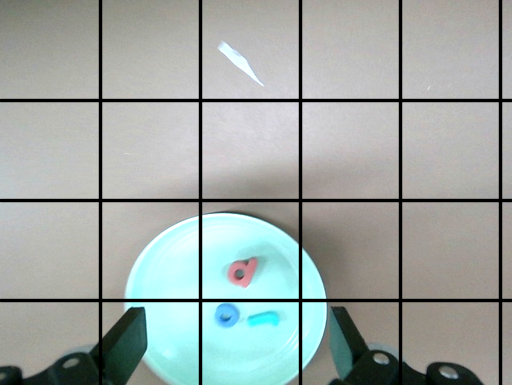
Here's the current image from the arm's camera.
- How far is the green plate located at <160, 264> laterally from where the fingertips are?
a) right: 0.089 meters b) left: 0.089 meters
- b
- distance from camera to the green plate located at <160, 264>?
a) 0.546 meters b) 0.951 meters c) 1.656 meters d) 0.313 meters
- d
